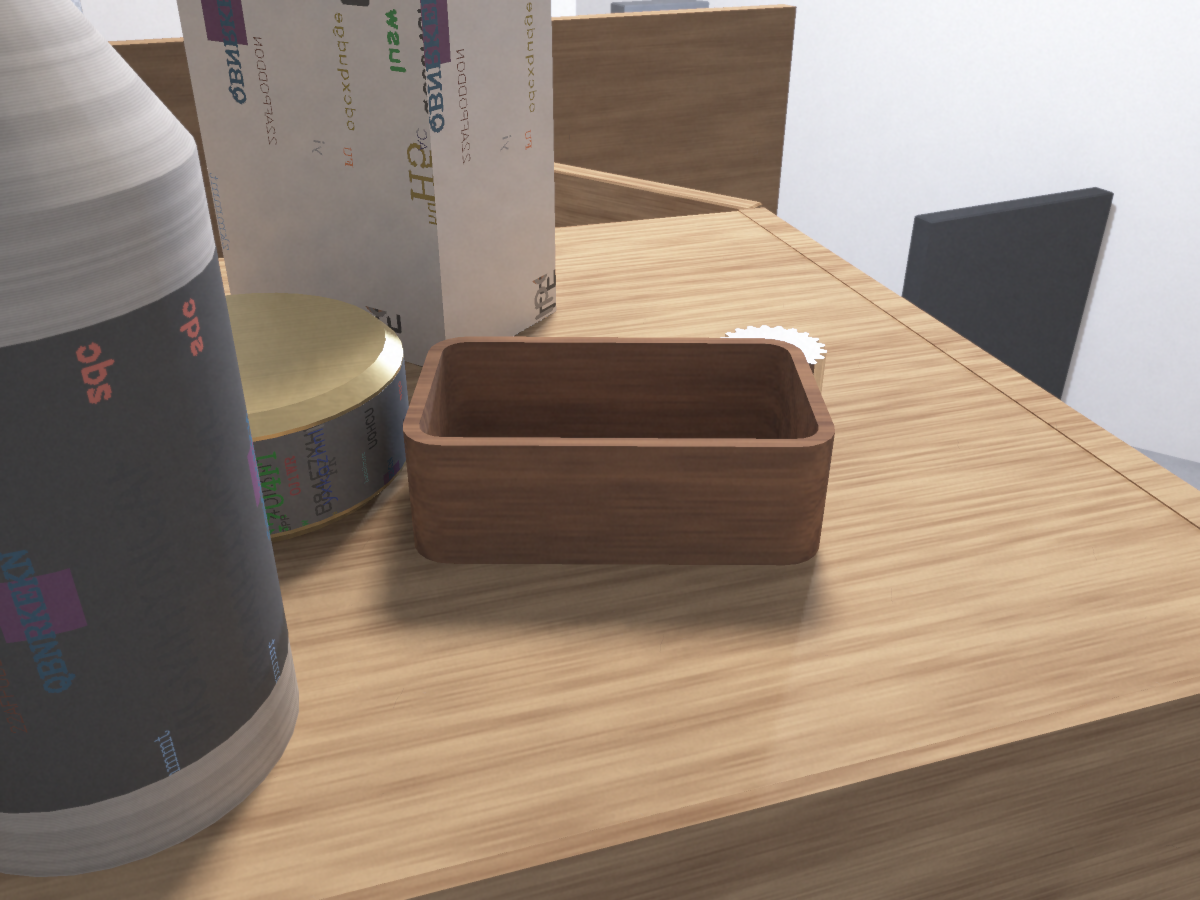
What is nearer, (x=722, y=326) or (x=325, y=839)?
(x=325, y=839)

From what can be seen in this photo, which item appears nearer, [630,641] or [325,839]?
[325,839]

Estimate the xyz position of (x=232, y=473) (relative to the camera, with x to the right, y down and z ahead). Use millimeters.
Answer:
(-58, 4, 160)

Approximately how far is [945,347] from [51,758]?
28.9 centimetres

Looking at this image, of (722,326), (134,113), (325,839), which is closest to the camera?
(134,113)

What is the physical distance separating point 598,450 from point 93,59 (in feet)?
0.40

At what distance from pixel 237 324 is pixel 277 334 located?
14 mm

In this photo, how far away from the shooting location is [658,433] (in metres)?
0.28

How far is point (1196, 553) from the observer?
24.5cm

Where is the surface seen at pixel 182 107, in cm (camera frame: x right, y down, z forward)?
(-29.6, -24.3, 72.6)

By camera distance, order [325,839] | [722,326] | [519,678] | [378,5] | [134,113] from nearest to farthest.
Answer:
[134,113]
[325,839]
[519,678]
[378,5]
[722,326]

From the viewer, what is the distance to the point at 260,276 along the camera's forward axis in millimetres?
354

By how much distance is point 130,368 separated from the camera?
0.446ft

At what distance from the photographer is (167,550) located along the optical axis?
15.0cm

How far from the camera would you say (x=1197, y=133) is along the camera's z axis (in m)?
2.47

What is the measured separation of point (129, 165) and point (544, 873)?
124mm

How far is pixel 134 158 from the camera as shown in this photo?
0.432 ft

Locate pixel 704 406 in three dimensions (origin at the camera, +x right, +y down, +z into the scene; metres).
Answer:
(0.029, -0.012, 0.281)

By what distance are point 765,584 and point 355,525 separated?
101 mm

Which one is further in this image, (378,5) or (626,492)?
(378,5)

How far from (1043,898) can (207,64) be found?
328mm

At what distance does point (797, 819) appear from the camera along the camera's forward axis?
183 mm

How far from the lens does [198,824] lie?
172mm
